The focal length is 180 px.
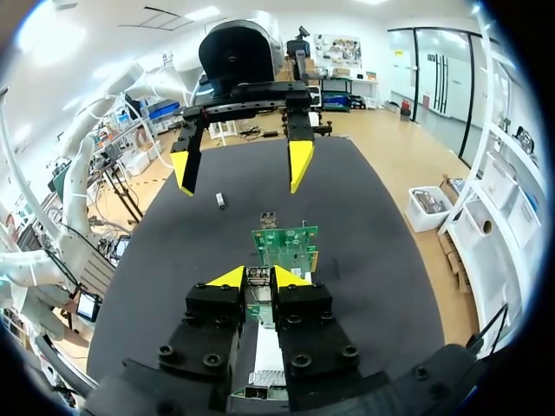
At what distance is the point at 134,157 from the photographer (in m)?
2.639

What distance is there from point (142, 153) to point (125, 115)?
0.850 metres

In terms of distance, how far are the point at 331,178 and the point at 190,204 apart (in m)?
0.384

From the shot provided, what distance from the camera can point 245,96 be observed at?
16.5cm

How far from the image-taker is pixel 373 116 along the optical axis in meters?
2.949

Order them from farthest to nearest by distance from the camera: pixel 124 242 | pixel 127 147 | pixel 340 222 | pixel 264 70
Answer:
pixel 127 147 → pixel 124 242 → pixel 340 222 → pixel 264 70

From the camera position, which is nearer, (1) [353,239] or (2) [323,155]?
(1) [353,239]

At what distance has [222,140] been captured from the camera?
9.104 feet

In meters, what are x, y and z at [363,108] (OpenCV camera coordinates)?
(2.200, -2.156, 3.362)

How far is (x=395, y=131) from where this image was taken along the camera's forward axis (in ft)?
7.768

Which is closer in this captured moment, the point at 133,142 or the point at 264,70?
the point at 264,70

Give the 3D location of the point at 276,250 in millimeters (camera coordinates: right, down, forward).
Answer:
(9, 50, 192)

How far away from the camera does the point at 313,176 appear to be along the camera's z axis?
1.558 ft

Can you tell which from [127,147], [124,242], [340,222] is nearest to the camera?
[340,222]

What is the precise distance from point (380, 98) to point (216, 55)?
16.383ft

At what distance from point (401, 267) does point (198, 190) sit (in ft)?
1.759

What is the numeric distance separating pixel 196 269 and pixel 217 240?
0.254ft

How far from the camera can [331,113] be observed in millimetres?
3192

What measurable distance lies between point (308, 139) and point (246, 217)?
0.935 ft

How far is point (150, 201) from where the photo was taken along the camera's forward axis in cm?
184.9

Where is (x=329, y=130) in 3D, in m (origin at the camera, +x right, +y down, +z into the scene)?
(0.837, -0.987, 2.255)

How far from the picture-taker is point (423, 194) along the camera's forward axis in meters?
1.067

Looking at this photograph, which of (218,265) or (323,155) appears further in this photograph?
(323,155)
